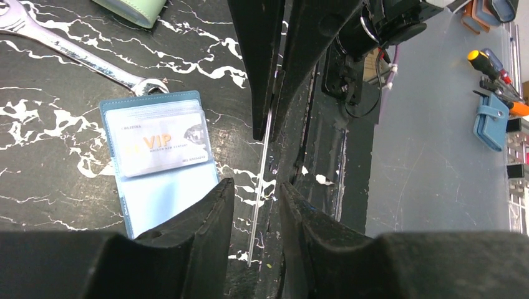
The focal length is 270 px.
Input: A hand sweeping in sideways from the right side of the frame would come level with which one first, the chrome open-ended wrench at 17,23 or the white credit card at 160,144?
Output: the white credit card
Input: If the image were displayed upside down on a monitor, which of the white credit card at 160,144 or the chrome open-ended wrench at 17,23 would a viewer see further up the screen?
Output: the white credit card
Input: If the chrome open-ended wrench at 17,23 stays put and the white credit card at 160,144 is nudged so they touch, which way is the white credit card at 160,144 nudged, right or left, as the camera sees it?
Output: left
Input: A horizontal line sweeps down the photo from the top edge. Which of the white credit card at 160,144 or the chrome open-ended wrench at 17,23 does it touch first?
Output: the chrome open-ended wrench
